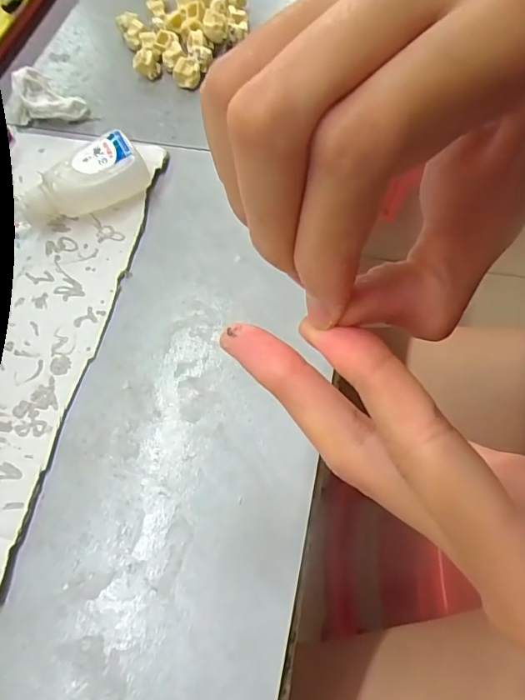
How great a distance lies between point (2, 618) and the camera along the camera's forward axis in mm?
180

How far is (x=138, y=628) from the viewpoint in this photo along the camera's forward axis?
0.177 metres

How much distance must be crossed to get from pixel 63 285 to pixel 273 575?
16.8cm

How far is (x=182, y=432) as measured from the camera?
8.25 inches

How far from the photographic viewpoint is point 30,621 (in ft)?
0.590

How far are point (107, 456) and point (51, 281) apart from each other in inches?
3.82

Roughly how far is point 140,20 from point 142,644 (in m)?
0.348

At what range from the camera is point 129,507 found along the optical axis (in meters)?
0.197

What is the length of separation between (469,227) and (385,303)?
29 millimetres

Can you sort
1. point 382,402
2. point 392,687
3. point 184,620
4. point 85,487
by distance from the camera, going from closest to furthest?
1. point 382,402
2. point 184,620
3. point 85,487
4. point 392,687

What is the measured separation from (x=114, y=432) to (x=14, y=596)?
0.070m

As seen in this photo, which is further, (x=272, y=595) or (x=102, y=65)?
(x=102, y=65)

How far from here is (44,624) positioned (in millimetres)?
179

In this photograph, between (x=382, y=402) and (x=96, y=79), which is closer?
(x=382, y=402)

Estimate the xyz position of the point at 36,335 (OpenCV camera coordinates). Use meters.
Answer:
(-0.108, -0.007, 0.229)

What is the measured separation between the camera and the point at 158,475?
20.2 cm

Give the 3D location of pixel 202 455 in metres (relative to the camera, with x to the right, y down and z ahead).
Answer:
(-0.026, 0.045, 0.205)

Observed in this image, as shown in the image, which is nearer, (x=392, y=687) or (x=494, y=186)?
(x=494, y=186)

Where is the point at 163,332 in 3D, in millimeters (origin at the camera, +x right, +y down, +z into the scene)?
(-47, -9, 231)

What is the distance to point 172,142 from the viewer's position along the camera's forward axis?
285 mm

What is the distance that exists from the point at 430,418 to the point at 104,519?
144 mm

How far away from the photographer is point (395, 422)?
0.109m

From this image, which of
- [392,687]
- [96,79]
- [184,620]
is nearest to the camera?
[184,620]
